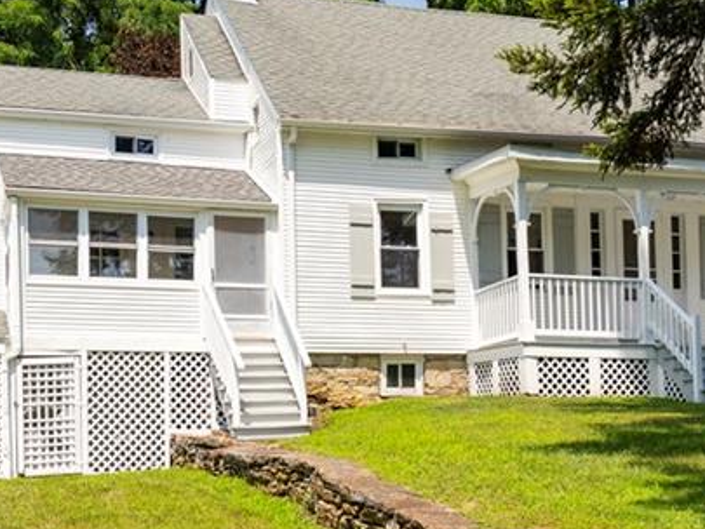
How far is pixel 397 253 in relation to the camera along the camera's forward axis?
18.3 meters

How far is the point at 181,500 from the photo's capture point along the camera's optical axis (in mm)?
10956

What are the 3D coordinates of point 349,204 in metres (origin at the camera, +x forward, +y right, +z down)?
(17.97, -0.06, -0.92)

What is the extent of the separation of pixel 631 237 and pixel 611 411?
6.48 metres

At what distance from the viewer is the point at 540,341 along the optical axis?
1703 centimetres

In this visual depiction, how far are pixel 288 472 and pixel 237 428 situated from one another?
4478 millimetres

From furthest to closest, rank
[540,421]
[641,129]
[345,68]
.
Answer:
[345,68] → [540,421] → [641,129]

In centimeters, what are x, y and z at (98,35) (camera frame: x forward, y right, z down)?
(3334, -742, -660)

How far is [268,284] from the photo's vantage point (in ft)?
57.7

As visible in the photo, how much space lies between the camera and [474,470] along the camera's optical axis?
10.5 meters

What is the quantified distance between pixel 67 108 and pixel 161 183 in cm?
237

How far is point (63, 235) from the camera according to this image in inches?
652

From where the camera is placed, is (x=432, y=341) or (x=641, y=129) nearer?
(x=641, y=129)

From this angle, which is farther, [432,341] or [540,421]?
[432,341]

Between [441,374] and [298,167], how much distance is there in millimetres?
4028

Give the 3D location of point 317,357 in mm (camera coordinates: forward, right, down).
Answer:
(17390, -543, 1459)

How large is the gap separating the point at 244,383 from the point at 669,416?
5858 mm

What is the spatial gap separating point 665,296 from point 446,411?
4.76m

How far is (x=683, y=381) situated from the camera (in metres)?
17.1

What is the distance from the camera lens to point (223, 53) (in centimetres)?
2061

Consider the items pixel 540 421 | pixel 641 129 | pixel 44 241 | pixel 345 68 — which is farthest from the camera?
pixel 345 68

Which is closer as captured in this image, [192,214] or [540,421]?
[540,421]

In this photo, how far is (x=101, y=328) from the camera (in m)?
16.3
